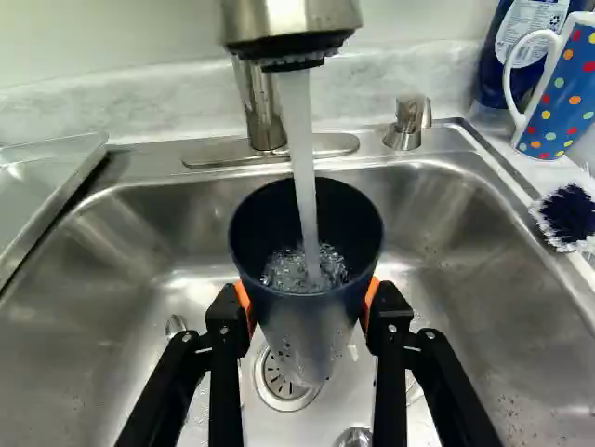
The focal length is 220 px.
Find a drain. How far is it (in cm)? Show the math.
Location: (280, 393)
Endpoints: (255, 366), (306, 406)
Size in the image = √((306 − 255)² + (406 − 366)²) = 65 px
Real size ≈ 9.6 cm
Depth = focal length × real size ÷ size in the image = 220 × 9.6 ÷ 65 = 32.5 cm
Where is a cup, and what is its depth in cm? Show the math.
Location: (548, 111)
Endpoints: (548, 30), (548, 159)
Size in the image = 159 − 30 = 129 px
Real size ≈ 14.6 cm
Depth = focal length × real size ÷ size in the image = 220 × 14.6 ÷ 129 = 24.9 cm
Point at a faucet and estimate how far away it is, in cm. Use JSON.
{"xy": [271, 36], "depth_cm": 6.2}
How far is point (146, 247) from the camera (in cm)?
37.4
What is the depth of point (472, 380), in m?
0.291
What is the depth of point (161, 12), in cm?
28.2
